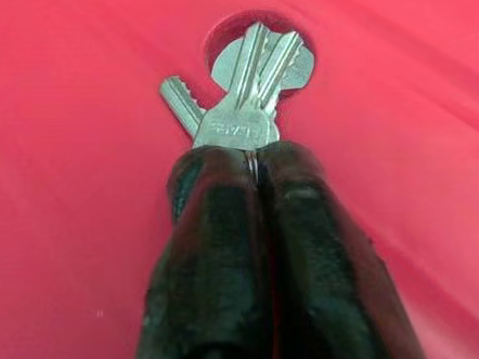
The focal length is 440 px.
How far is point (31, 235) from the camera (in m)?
0.109
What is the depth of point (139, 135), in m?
0.117
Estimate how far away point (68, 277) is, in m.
0.103
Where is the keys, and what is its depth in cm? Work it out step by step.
Pixel: (246, 93)
Edges: (187, 131), (311, 54)
Span in pixels = √((311 − 187)² + (131 − 54)²) = 146 px
True span ≈ 3.9 cm
Distance from the camera = focal length × true span ÷ span in pixels = 440 × 3.9 ÷ 146 = 11.8 cm
